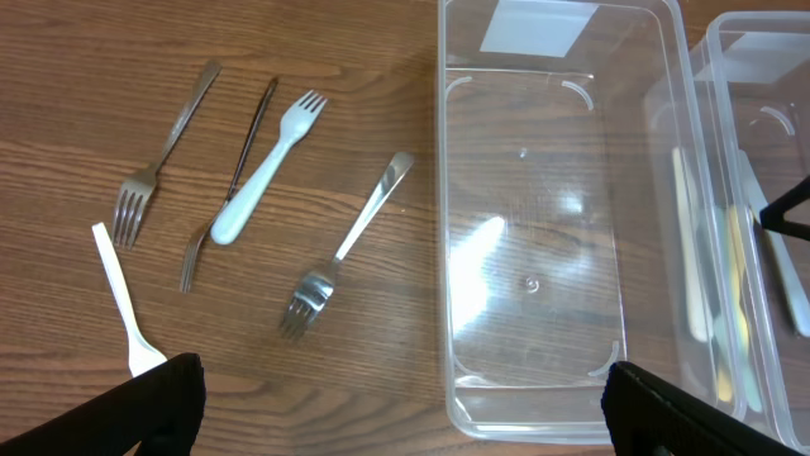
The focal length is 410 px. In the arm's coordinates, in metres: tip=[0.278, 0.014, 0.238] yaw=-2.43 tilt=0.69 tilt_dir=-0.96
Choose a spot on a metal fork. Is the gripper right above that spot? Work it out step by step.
Metal fork: at (317, 285)
Going straight down, the gripper lands at: (378, 340)
Gap right in the picture ≈ -0.051 m
Gap up in the picture ≈ 0.043 m
Picture right, in the arm's axes = (cos(yaw), sin(yaw)) = (cos(-2.43), sin(-2.43)) = (-0.757, -0.653)
Picture up, in the arm's axes = (-sin(yaw), cos(yaw)) = (0.653, -0.757)
Move = gap right × picture right + gap up × picture up = -0.051 × (-0.757, -0.653) + 0.043 × (0.653, -0.757) = (0.067, 0.001) m
Target = tip + move = (0.278, 0.014) + (0.067, 0.001) = (0.345, 0.015) m
Length of the move = √(0.067² + 0.001²) = 0.067 m
Lined up (within 0.02 m)? 0.067 ≥ 0.02, so no
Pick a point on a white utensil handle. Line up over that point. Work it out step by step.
White utensil handle: at (234, 215)
Going straight down, the gripper lands at: (378, 340)
Gap right in the picture ≈ -0.122 m
Gap up in the picture ≈ 0.099 m
Picture right, in the arm's axes = (cos(yaw), sin(yaw)) = (cos(-2.43), sin(-2.43)) = (-0.757, -0.653)
Picture up, in the arm's axes = (-sin(yaw), cos(yaw)) = (0.653, -0.757)
Move = gap right × picture right + gap up × picture up = -0.122 × (-0.757, -0.653) + 0.099 × (0.653, -0.757) = (0.157, 0.005) m
Target = tip + move = (0.278, 0.014) + (0.157, 0.005) = (0.435, 0.019) m
Length of the move = √(0.157² + 0.005²) = 0.157 m
Lined up before the move (within 0.02 m)? 0.157 ≥ 0.02, so no
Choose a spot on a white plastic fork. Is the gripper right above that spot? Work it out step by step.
White plastic fork: at (299, 118)
Going straight down, the gripper lands at: (378, 340)
Gap right in the picture ≈ -0.075 m
Gap up in the picture ≈ 0.189 m
Picture right, in the arm's axes = (cos(yaw), sin(yaw)) = (cos(-2.43), sin(-2.43)) = (-0.757, -0.653)
Picture up, in the arm's axes = (-sin(yaw), cos(yaw)) = (0.653, -0.757)
Move = gap right × picture right + gap up × picture up = -0.075 × (-0.757, -0.653) + 0.189 × (0.653, -0.757) = (0.180, -0.094) m
Target = tip + move = (0.278, 0.014) + (0.180, -0.094) = (0.458, -0.080) m
Length of the move = √(0.180² + (-0.094)²) = 0.203 m
Lined up (within 0.02 m)? 0.203 ≥ 0.02, so no
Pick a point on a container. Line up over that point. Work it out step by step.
Container: at (580, 255)
Going straight down, the gripper lands at: (378, 340)
Gap right in the picture ≈ 0.177 m
Gap up in the picture ≈ 0.075 m
Picture right, in the arm's axes = (cos(yaw), sin(yaw)) = (cos(-2.43), sin(-2.43)) = (-0.757, -0.653)
Picture up, in the arm's axes = (-sin(yaw), cos(yaw)) = (0.653, -0.757)
Move = gap right × picture right + gap up × picture up = 0.177 × (-0.757, -0.653) + 0.075 × (0.653, -0.757) = (-0.085, -0.172) m
Target = tip + move = (0.278, 0.014) + (-0.085, -0.172) = (0.193, -0.158) m
Length of the move = √((-0.085)² + (-0.172)²) = 0.192 m
Lined up before the move (within 0.02 m)? 0.192 ≥ 0.02, so no
